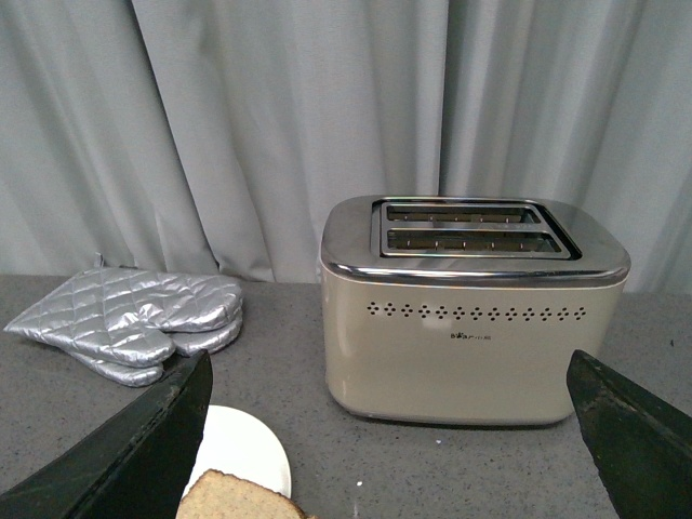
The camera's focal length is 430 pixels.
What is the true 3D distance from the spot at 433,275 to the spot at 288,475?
About 0.203 m.
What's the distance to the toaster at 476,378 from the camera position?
The camera is 0.363 m from the toaster at 476,378.
